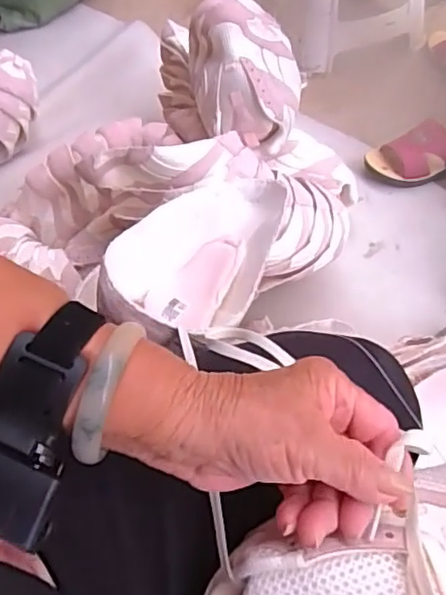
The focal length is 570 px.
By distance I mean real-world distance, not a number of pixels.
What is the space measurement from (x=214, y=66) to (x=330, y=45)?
0.40 meters

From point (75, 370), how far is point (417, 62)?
1029 mm

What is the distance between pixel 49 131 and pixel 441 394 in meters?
0.83

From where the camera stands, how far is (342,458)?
27.3 centimetres

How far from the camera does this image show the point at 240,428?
0.880ft

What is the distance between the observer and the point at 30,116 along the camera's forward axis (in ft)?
3.29

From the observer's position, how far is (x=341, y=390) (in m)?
0.29

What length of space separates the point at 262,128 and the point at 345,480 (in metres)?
0.55

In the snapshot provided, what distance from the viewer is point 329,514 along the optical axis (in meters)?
0.29

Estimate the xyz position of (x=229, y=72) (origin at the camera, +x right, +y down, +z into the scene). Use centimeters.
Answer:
(0.8, -30.1, 72.8)

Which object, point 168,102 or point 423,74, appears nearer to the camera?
point 168,102

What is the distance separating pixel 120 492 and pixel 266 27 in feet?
2.08

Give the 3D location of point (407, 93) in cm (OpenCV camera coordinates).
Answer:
(35.2, -38.9, 103.6)

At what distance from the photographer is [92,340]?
0.916 ft

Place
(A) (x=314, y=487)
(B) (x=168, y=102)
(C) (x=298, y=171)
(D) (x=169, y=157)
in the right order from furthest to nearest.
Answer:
(B) (x=168, y=102) → (C) (x=298, y=171) → (D) (x=169, y=157) → (A) (x=314, y=487)

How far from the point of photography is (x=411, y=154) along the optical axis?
88.6 centimetres

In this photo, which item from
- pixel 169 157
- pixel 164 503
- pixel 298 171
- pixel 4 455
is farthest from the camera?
pixel 298 171

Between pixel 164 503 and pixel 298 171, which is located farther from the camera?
pixel 298 171

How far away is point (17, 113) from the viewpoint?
38.55 inches

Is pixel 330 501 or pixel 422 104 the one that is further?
pixel 422 104

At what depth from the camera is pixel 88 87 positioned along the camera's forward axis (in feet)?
3.69

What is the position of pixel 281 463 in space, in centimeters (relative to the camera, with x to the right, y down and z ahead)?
(2.6, 7.0, 26.7)

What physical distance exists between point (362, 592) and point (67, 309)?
0.19 m
